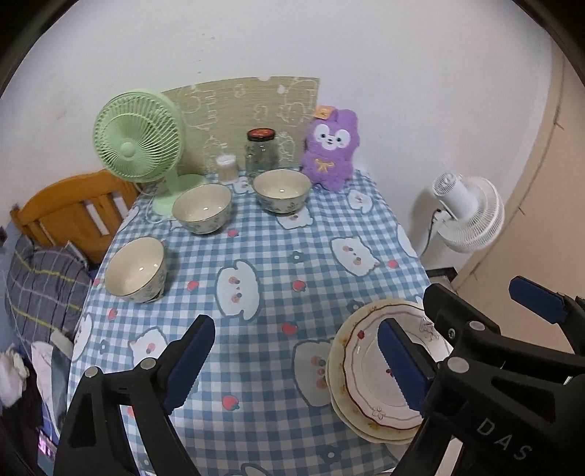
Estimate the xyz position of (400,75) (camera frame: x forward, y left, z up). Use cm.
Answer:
(42.2, -29.3, 50.0)

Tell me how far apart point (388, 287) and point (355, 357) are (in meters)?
0.168

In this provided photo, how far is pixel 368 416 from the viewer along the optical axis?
0.201 m

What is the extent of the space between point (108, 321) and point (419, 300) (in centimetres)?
58.1

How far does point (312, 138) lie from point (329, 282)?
36.5 centimetres

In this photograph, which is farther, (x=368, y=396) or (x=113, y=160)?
(x=113, y=160)

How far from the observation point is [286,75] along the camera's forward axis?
428 mm

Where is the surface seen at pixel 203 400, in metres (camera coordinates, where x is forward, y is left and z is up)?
(0.246, 0.127, -0.200)

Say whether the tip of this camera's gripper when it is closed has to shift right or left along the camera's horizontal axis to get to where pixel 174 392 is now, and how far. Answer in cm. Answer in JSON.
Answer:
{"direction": "left", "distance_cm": 4.5}

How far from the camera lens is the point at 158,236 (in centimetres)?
44.2

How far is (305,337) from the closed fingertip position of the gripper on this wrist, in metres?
0.209

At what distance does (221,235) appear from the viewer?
453 mm

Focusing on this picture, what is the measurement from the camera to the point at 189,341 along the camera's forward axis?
8.4cm

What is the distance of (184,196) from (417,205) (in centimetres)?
83.1

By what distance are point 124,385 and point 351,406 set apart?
0.246m

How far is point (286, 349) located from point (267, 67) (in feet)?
1.994

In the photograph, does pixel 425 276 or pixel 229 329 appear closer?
pixel 229 329

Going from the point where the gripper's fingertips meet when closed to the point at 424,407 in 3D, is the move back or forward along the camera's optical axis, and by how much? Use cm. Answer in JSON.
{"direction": "back", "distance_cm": 7.9}

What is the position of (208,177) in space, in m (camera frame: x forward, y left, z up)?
(0.600, 0.255, 0.229)

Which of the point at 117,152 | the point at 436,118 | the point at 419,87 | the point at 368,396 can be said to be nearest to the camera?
the point at 368,396

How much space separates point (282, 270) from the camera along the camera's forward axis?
0.399 m

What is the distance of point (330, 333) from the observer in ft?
1.062

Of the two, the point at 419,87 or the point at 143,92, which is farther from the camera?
the point at 419,87

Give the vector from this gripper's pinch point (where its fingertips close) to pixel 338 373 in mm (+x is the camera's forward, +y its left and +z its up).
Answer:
(115, -53, -109)

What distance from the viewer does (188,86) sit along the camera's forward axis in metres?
0.403

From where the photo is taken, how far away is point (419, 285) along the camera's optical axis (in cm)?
38.5

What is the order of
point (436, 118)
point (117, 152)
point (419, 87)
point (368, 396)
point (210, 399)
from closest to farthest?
1. point (368, 396)
2. point (210, 399)
3. point (117, 152)
4. point (419, 87)
5. point (436, 118)
